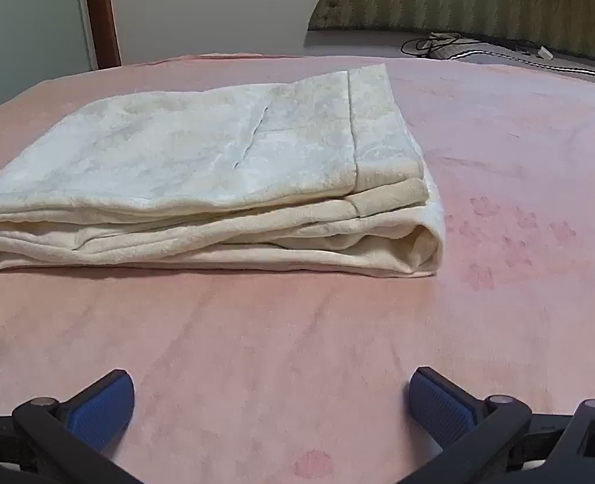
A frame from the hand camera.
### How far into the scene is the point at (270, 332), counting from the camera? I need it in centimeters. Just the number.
16.1

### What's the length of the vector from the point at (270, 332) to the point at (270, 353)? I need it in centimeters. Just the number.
1.0

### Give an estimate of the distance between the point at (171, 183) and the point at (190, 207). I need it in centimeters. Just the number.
3.2

